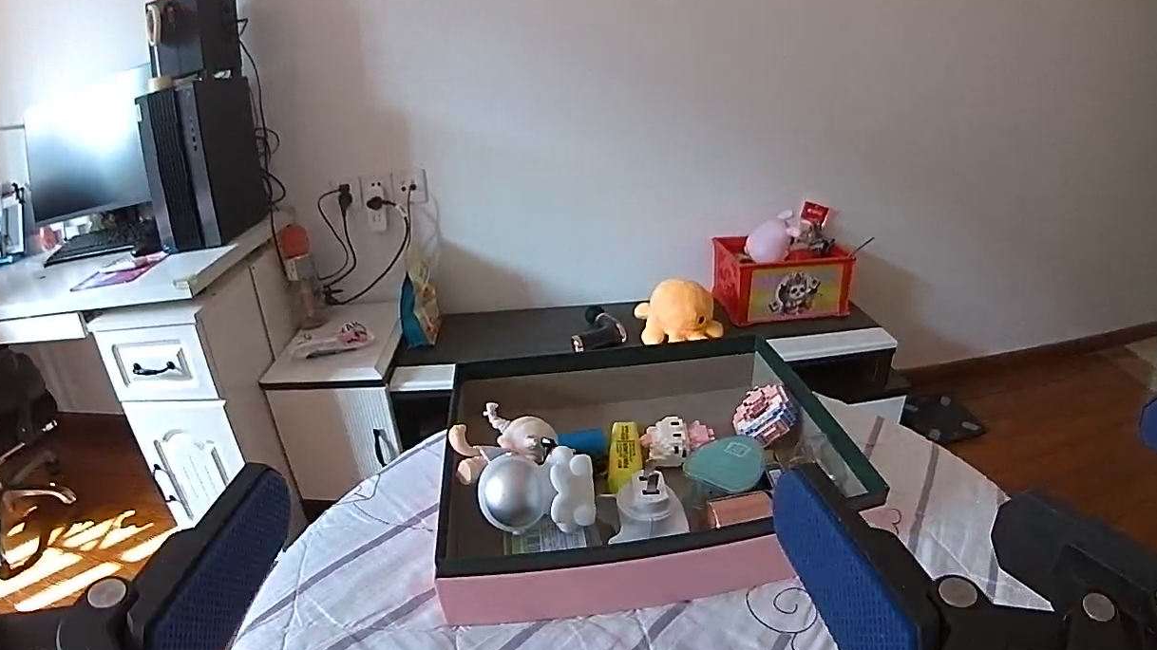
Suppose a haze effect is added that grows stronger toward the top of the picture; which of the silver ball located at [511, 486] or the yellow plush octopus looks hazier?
The yellow plush octopus.
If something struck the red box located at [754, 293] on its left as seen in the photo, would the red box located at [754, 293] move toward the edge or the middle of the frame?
The edge.
